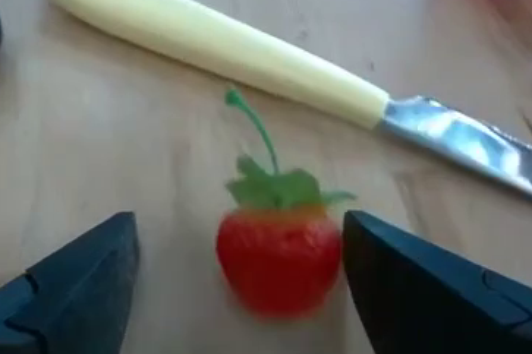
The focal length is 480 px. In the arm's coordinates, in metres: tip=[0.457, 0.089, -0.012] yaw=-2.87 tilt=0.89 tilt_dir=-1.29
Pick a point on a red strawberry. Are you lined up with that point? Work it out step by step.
Red strawberry: at (280, 234)
Spot straight below the gripper: (248, 237)
Gap right in the image ≈ 0.006 m
Gap up in the image ≈ -0.005 m
Image right, in the arm's axes = (cos(yaw), sin(yaw)) = (cos(-2.87), sin(-2.87)) = (-0.963, -0.268)
Image up, in the arm's axes = (-sin(yaw), cos(yaw)) = (0.268, -0.963)
Move = gap right * image right + gap up * image up = 0.006 * (-0.963, -0.268) + (-0.005) * (0.268, -0.963) = (-0.007, 0.003) m
Goal = tip + move = (0.457, 0.089) + (-0.007, 0.003) = (0.450, 0.092) m
Length of the move = sqrt((-0.007)^2 + 0.003^2) = 0.008 m
Lined up (within 0.02 m)? 0.008 < 0.02, so yes
